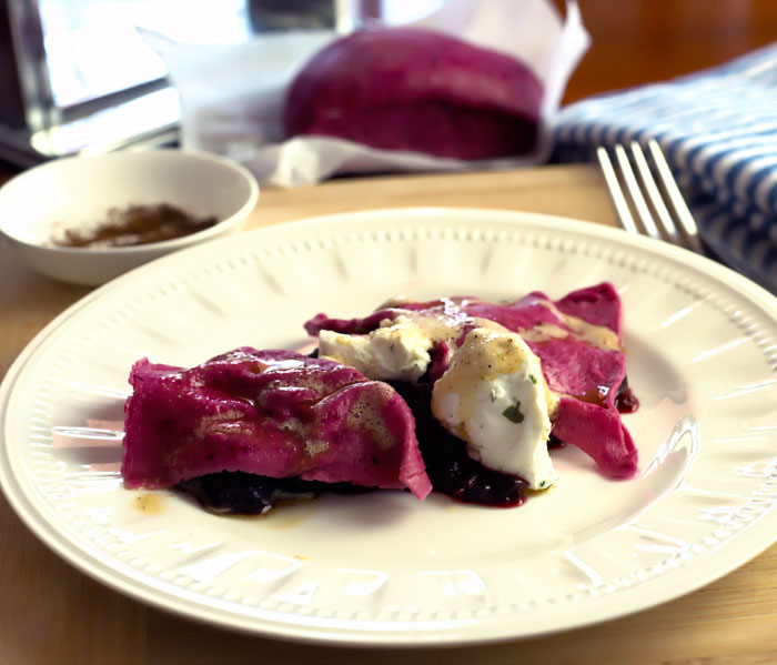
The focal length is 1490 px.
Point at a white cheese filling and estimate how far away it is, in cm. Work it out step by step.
Location: (498, 405)
Opposite edges: (467, 334), (537, 489)
Size in pixels = sqrt((537 - 467)^2 + (489 - 334)^2) = 170 px
Physical size ≈ 4.4 cm
Depth = focal length * physical size / size in pixels = 1490 * 4.4 / 170 = 38.6 cm
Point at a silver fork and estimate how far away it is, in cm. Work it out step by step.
Location: (648, 194)
Opposite edges: (602, 145), (699, 253)
Size in pixels = sqrt((699 - 602)^2 + (253 - 145)^2) = 145 px
Physical size ≈ 5.6 cm
Depth = focal length * physical size / size in pixels = 1490 * 5.6 / 145 = 57.5 cm
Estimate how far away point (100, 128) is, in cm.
72.5
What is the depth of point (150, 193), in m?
0.588
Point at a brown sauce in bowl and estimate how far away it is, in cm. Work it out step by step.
Location: (137, 227)
Opposite edges: (53, 240), (214, 217)
Size in pixels = sqrt((214 - 53)^2 + (240 - 217)^2) = 163 px
Physical size ≈ 6.1 cm
Depth = focal length * physical size / size in pixels = 1490 * 6.1 / 163 = 55.8 cm
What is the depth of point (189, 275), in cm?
50.0
